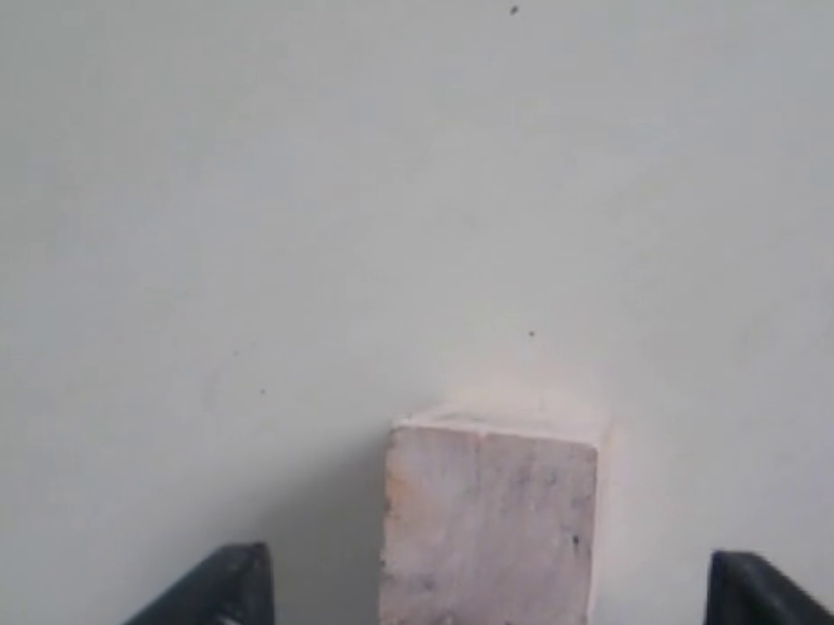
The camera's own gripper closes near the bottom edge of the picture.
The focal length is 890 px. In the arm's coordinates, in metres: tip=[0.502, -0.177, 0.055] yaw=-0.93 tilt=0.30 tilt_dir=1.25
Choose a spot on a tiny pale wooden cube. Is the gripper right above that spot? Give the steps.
Tiny pale wooden cube: at (492, 535)
Where the gripper would land: (532, 538)
Gap right in the image ≈ -0.006 m
Gap up in the image ≈ 0.000 m
Image right, in the arm's axes = (cos(yaw), sin(yaw)) = (cos(-0.93), sin(-0.93)) = (0.598, -0.802)
Image up, in the arm's axes = (-sin(yaw), cos(yaw)) = (0.802, 0.598)
Move = gap right × image right + gap up × image up = -0.006 × (0.598, -0.802) + 0.000 × (0.802, 0.598) = (-0.004, 0.005) m
New position = tip + move = (0.502, -0.177) + (-0.004, 0.005) = (0.498, -0.172) m
Distance to move = √((-0.004)² + 0.005²) = 0.006 m
Lined up (within 0.02 m)? 0.006 < 0.02, so yes
